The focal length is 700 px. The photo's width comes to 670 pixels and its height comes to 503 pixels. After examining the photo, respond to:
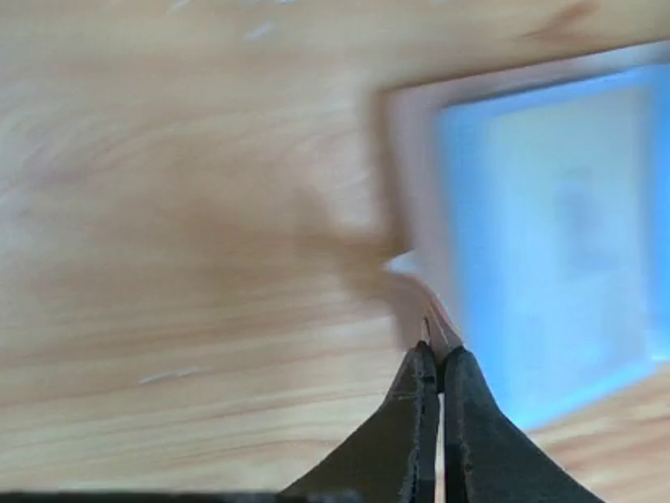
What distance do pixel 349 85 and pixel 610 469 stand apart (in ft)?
0.524

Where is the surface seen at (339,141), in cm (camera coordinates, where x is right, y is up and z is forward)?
(0.2, 2.8, 18.6)

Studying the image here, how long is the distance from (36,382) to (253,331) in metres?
0.053

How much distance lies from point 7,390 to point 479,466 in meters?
0.138

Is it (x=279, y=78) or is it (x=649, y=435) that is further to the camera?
(x=649, y=435)

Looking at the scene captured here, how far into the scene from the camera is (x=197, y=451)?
19.7cm

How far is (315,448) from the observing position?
204 millimetres

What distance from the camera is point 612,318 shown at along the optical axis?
0.206 metres

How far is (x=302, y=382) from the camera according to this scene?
0.199 m

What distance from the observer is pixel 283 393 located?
199 millimetres

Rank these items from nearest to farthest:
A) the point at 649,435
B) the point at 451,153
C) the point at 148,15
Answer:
the point at 148,15, the point at 451,153, the point at 649,435

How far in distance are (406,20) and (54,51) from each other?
82 mm

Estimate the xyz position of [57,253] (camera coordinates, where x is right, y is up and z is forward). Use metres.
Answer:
(-0.064, -0.001, 0.177)

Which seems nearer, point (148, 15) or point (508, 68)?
point (148, 15)

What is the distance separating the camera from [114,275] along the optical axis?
0.181m

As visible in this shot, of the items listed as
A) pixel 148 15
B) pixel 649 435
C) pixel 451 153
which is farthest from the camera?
pixel 649 435

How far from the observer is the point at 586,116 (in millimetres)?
192

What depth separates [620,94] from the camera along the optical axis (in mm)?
194

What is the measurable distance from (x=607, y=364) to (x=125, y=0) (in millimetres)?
167

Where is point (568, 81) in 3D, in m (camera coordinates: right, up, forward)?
(0.067, 0.049, 0.195)

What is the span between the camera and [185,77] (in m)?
0.174

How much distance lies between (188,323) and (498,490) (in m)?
0.126

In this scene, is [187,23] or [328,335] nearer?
[187,23]
